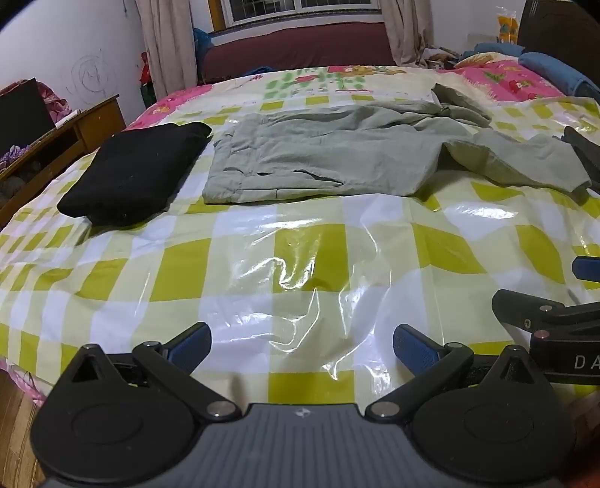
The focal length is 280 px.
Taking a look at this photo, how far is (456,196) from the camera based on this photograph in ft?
0.89

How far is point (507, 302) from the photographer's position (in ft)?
0.43

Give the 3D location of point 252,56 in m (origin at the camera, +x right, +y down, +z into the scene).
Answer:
(-0.394, -1.646, 1.804)

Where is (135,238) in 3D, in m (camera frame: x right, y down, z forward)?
(-0.188, -0.024, 0.278)

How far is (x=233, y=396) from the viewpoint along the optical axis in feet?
0.51

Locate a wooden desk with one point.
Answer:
(56, 138)

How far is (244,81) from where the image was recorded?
3.419 ft

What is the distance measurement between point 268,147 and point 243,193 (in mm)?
112

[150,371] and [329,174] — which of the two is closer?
[150,371]

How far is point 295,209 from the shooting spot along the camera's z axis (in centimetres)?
24.5

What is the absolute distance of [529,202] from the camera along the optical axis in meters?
0.23

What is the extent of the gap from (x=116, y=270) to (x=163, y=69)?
248.0 cm

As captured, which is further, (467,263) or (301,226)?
(301,226)

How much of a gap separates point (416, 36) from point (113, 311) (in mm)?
2447

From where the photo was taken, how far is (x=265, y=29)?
1738mm

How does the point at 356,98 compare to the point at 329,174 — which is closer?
the point at 329,174

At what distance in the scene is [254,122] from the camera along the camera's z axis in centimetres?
46.0

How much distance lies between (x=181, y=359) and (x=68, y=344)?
0.19 meters

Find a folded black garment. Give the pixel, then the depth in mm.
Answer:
(135, 173), 320 mm
